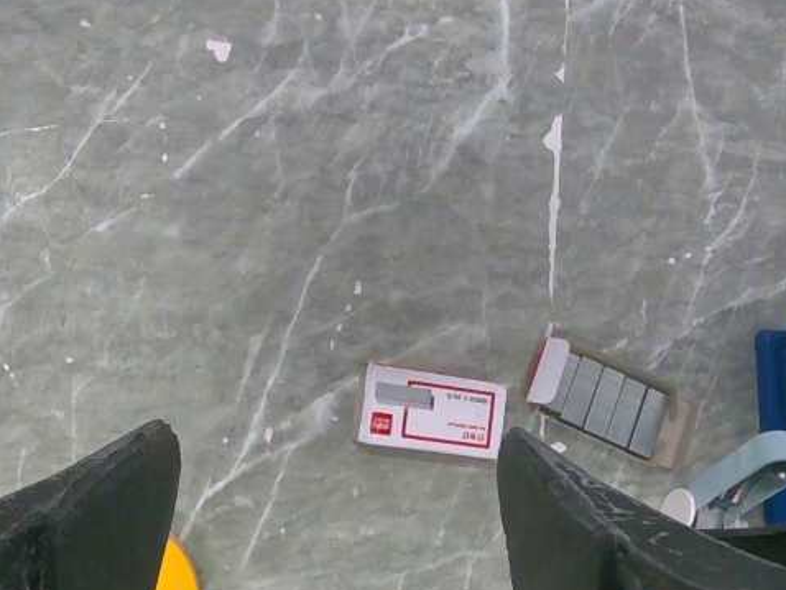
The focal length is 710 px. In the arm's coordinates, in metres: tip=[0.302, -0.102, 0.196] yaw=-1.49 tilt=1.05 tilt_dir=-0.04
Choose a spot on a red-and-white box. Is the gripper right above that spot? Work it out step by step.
Red-and-white box: pixel (431, 411)
Where the gripper would land: (269, 450)
Gap right in the picture ≈ 0.074 m
Gap up in the picture ≈ 0.019 m
Picture right, in the arm's axes = (cos(yaw), sin(yaw)) = (cos(-1.49), sin(-1.49)) = (0.081, -0.997)
Picture up, in the arm's axes = (-sin(yaw), cos(yaw)) = (0.997, 0.081)
Move = gap right × picture right + gap up × picture up = 0.074 × (0.081, -0.997) + 0.019 × (0.997, 0.081) = (0.025, -0.072) m
New position = tip + move = (0.302, -0.102) + (0.025, -0.072) = (0.327, -0.174) m
Distance to move = √(0.025² + (-0.072)²) = 0.076 m
Lined up (within 0.02 m)? 0.076 ≥ 0.02, so no
